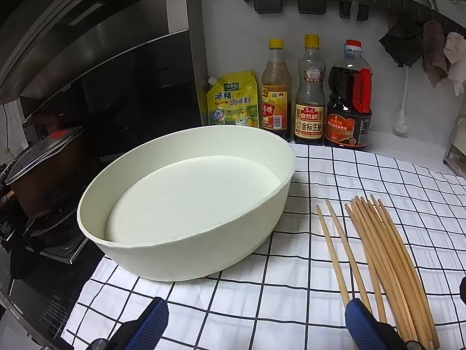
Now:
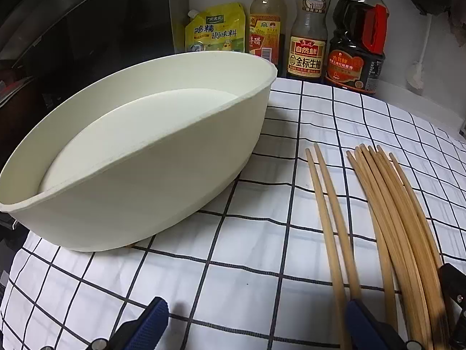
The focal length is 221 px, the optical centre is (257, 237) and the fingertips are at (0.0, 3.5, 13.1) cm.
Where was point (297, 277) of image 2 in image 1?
[318, 289]
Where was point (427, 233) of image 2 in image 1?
[406, 255]
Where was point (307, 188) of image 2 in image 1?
[319, 234]
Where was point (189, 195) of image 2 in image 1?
[247, 245]
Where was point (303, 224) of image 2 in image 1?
[319, 258]
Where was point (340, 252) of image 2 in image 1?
[344, 273]
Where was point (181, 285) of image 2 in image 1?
[246, 299]
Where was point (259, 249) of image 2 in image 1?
[294, 274]
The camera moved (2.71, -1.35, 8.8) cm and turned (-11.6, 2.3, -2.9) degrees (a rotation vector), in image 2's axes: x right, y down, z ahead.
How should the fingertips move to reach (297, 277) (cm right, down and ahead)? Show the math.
In image 1: (318, 289)
Lens distortion: too large to triangulate
Estimated depth ~ 13.4 cm
Right of the camera = (x - centre x) * depth / focal length = (297 - 257) * 13.4 / 221 = 2.4 cm
Down from the camera = (y - centre y) * depth / focal length = (277 - 237) * 13.4 / 221 = 2.4 cm
Offset = (right, down, depth) - fingertips = (2.4, 2.4, 13.4) - (0.0, 3.5, 13.1) = (2.4, -1.1, 0.3) cm
If I closed now, would that point be between the fingertips? maybe
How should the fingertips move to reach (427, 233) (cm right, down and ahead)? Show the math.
In image 1: (406, 255)
Lens distortion: too large to triangulate
Estimated depth ~ 15.2 cm
Right of the camera ~ 15.1 cm
Down from the camera ~ -0.4 cm
Offset = (right, down, depth) - fingertips = (15.1, -0.4, 15.2) - (0.0, 3.5, 13.1) = (15.1, -3.9, 2.1) cm
If I closed now, would that point be between the fingertips? no
